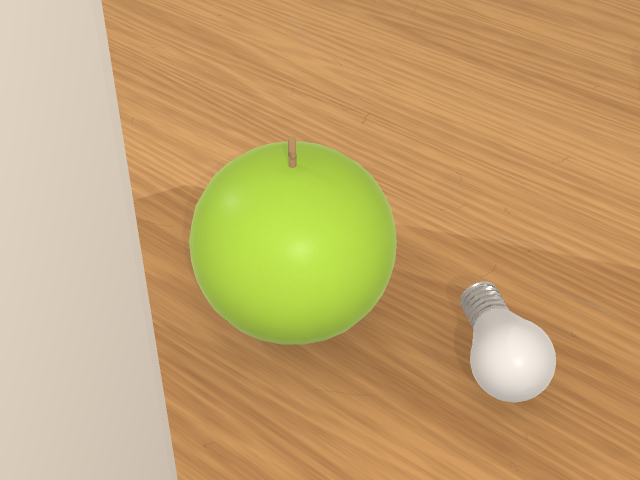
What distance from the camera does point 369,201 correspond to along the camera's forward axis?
285 millimetres

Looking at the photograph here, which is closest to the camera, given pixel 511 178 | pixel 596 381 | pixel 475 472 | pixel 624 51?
pixel 475 472

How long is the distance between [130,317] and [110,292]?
0.01 meters

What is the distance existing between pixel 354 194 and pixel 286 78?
18.0 cm

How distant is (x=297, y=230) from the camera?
0.27 metres

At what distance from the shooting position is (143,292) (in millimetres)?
189

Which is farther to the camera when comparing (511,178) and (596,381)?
(511,178)

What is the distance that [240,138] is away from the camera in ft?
1.33

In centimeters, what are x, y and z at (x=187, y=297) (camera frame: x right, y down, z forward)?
(-4.8, 2.1, 32.9)

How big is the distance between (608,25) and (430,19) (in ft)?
0.32

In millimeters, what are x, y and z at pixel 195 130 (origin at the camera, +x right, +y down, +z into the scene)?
(-57, -50, 412)

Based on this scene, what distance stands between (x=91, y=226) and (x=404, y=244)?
21.3cm

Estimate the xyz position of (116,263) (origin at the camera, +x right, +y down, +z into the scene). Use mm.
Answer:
(-37, 4, 165)

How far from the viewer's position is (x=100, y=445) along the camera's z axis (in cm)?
17.3

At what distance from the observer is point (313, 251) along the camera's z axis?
0.27 meters

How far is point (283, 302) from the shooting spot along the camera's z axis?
0.903 feet

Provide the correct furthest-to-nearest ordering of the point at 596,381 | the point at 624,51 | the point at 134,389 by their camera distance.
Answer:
the point at 624,51 > the point at 596,381 > the point at 134,389

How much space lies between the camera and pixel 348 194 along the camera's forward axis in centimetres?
28.0

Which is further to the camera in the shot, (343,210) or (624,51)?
(624,51)

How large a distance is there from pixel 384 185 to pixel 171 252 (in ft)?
0.31

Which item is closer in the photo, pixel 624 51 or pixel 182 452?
pixel 182 452

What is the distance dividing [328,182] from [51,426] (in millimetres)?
145

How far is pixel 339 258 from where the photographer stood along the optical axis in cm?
27.4
